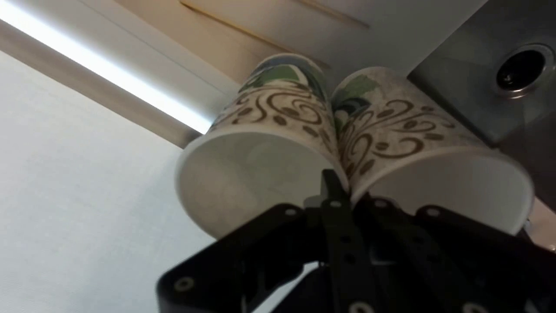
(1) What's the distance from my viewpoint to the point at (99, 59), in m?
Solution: about 0.379 meters
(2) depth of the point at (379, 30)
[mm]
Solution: about 430 millimeters
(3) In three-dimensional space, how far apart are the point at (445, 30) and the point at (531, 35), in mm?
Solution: about 310 millimeters
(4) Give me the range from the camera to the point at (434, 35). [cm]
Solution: about 43.5 centimeters
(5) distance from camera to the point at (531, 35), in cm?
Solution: about 60.2 centimeters
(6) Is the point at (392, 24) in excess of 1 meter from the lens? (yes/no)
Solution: no
